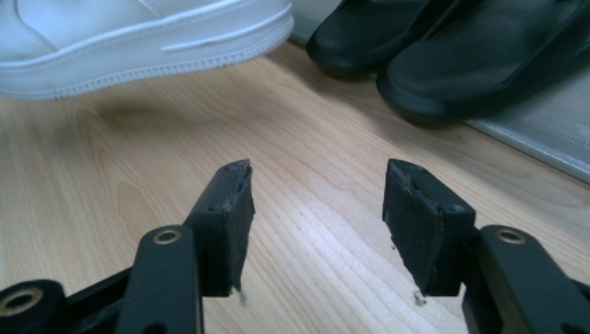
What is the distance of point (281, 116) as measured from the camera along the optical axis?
28.2cm

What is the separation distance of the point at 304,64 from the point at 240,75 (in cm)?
7.1

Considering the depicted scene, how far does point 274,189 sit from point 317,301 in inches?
3.45

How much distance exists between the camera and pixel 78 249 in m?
0.235

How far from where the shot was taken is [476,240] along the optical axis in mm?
70

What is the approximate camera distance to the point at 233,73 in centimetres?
33.7

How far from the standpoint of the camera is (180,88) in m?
0.338

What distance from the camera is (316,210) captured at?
21.8 centimetres

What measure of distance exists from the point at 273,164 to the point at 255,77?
123 millimetres

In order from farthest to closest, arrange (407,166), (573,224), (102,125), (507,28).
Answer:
1. (102,125)
2. (507,28)
3. (573,224)
4. (407,166)

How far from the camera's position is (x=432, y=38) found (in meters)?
0.250

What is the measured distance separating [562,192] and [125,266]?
0.302 metres

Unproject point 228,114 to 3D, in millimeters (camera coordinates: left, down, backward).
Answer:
(64, -51, -296)

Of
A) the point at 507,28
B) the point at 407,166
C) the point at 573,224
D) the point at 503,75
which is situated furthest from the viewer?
the point at 507,28

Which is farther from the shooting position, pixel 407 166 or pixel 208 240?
pixel 407 166

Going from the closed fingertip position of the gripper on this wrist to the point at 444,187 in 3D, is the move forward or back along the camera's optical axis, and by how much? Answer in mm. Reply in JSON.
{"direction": "back", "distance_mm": 30}

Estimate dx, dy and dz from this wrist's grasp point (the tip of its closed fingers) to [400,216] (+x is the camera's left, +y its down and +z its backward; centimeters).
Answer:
(-2.3, 0.8, 2.2)

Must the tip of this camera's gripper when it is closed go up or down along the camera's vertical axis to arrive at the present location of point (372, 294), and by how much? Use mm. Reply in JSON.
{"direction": "down", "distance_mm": 69}

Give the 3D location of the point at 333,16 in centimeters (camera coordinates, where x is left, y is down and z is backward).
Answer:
(-3.8, -14.8, -29.7)

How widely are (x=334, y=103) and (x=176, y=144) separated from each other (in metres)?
0.154

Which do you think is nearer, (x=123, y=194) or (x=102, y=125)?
(x=123, y=194)

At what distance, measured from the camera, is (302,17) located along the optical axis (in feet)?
1.222

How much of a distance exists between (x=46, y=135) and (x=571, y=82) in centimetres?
50.3

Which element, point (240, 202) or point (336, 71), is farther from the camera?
point (336, 71)

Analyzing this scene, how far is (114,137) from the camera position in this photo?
0.309 m

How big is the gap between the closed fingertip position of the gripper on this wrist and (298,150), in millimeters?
142

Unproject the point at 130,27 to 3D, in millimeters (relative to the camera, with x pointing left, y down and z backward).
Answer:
(107, -91, -196)
